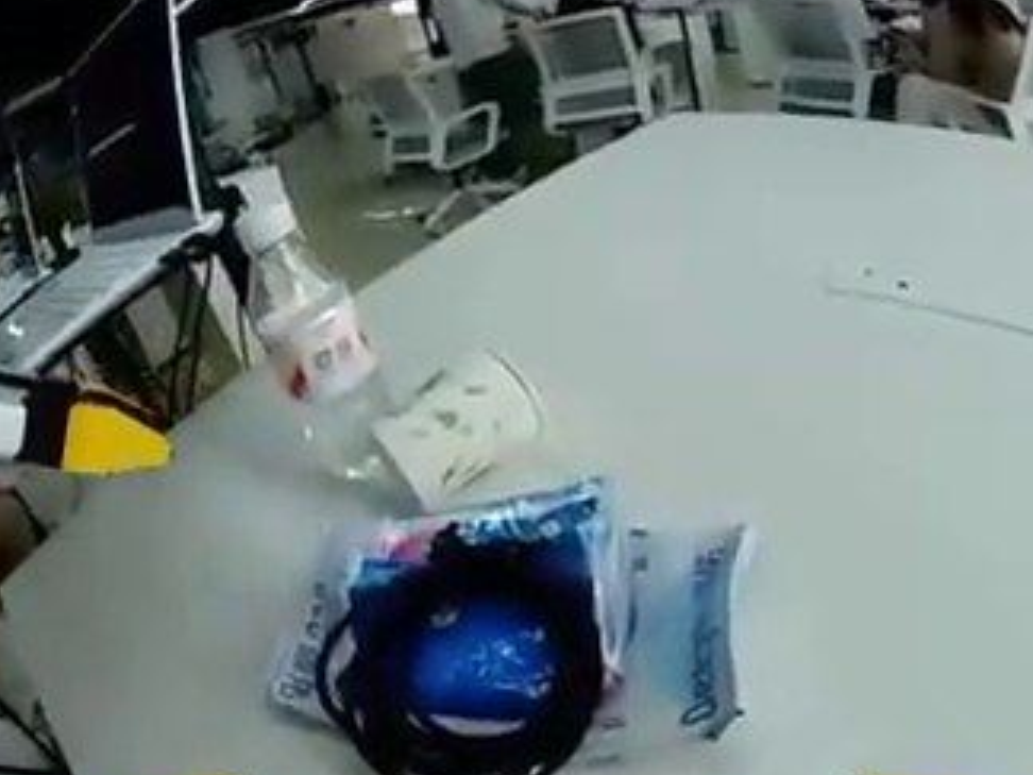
**Question:** Taking horizontal pixel position as a number rising toward the right, does the cup score higher than the bottle at (x=301, y=310)?
**Answer:** yes

**Question:** Someone faces the lens and wants the cup. Starting from the bottle at (x=301, y=310), which way should they reach, their right or left?
**Answer:** left

